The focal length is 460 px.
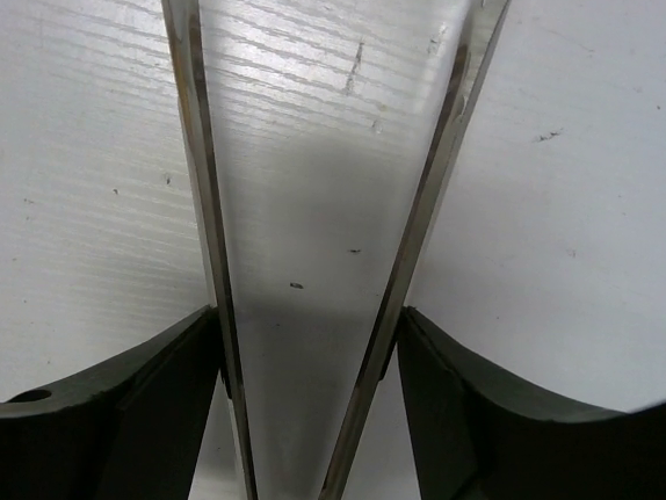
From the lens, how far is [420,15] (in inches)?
5.19

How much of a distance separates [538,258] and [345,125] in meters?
0.078

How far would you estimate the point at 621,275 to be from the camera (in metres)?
0.156

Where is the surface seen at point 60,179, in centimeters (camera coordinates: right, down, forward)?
(-8.1, -2.1, 13.4)

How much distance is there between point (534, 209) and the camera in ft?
0.485

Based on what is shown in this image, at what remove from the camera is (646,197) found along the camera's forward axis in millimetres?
150

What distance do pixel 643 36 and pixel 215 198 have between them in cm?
13.8

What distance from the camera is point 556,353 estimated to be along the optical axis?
161 mm

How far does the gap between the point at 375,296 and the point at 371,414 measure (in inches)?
1.78

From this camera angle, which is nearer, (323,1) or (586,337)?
(323,1)

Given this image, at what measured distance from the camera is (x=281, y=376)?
15.5 cm

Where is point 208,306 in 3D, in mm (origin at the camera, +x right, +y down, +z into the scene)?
(-40, 18, 143)

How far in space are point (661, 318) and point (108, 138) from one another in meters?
0.194

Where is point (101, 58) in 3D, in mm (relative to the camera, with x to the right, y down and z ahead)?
(-65, -54, 127)

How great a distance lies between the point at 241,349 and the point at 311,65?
92mm

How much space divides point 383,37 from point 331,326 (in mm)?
90

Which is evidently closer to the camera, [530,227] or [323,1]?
[323,1]

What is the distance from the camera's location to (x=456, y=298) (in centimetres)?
15.3

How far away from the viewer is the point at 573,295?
0.156 meters

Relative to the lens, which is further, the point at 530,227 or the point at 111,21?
the point at 530,227

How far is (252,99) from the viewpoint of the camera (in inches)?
5.24
